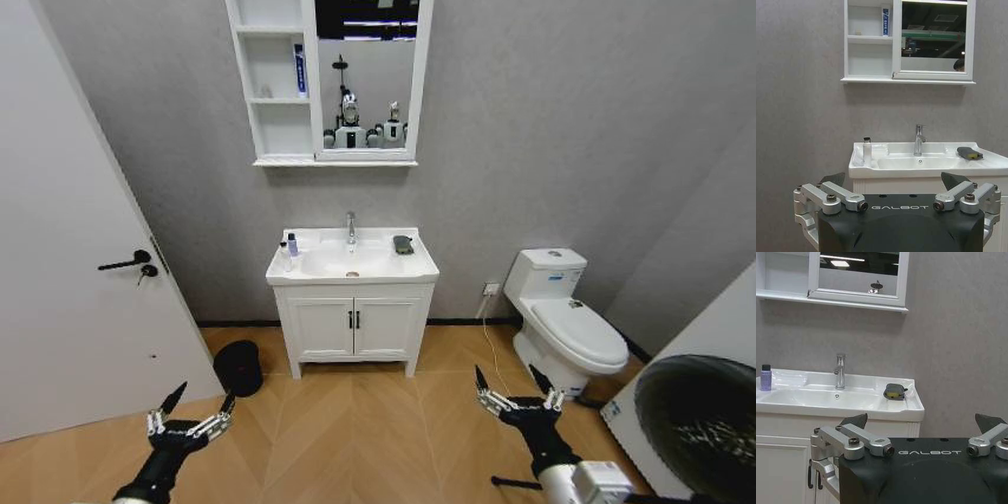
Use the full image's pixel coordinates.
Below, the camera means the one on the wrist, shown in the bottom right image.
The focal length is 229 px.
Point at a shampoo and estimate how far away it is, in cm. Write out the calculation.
Pixel: (765, 377)
Endpoints: (766, 364), (766, 391)
Apparent span = 391 − 364 = 27 px
Actual span ≈ 12.6 cm
Depth = focal length × actual span ÷ apparent span = 229 × 12.6 ÷ 27 = 106.9 cm
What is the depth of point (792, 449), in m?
0.856
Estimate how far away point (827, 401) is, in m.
1.170
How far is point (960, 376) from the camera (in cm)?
134.0
